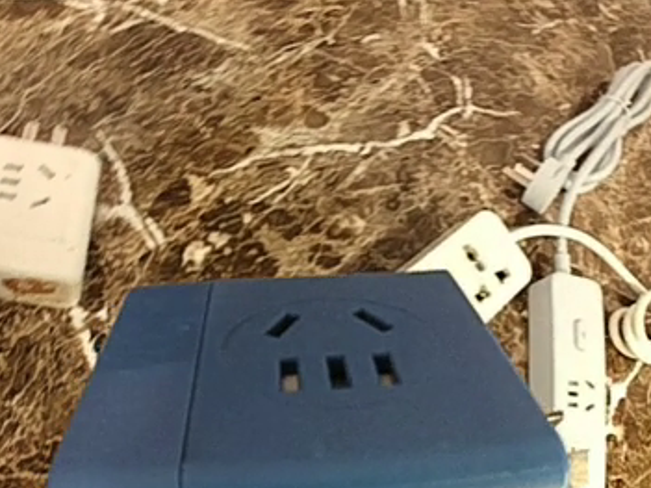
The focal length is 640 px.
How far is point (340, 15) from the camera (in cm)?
39.9
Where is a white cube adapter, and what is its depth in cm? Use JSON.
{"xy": [19, 238], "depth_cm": 23.3}
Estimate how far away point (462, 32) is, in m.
0.438
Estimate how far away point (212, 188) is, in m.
0.331
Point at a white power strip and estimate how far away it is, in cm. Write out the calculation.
Location: (477, 253)
Edge pixels: (445, 235), (507, 302)
Size in pixels = sqrt((507 - 445)^2 + (302 - 235)^2) = 91 px
Real size: about 5.1 cm
Depth = focal length * real size / size in pixels = 640 * 5.1 / 91 = 35.9 cm
